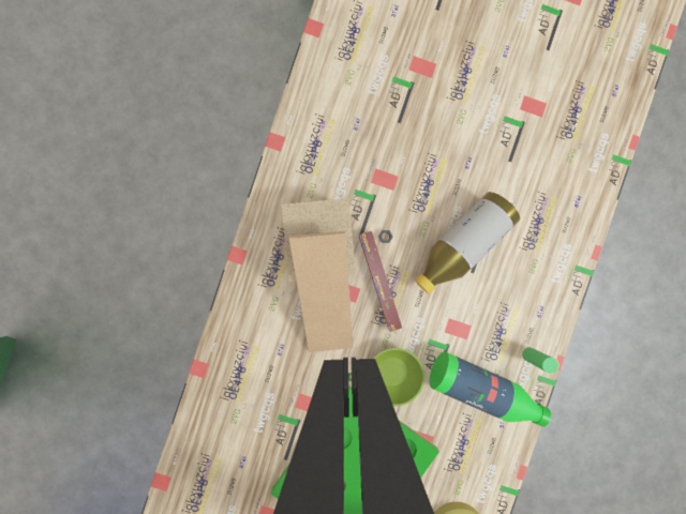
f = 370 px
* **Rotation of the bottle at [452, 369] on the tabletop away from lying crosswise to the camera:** 24°
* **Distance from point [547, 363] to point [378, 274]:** 27.3 centimeters
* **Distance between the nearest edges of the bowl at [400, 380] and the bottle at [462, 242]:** 9.0 centimeters
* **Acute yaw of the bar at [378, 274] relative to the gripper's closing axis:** 74°
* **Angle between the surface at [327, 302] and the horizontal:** 35°
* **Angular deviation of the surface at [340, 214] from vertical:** 90°
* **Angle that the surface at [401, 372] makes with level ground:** 2°
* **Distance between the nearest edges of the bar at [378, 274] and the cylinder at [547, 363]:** 20.1 centimeters
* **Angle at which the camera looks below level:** 88°
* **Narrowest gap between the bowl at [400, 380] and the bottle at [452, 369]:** 1.2 centimeters
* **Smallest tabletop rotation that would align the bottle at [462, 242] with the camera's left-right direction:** 45°
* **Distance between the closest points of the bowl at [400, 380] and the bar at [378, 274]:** 2.4 centimeters
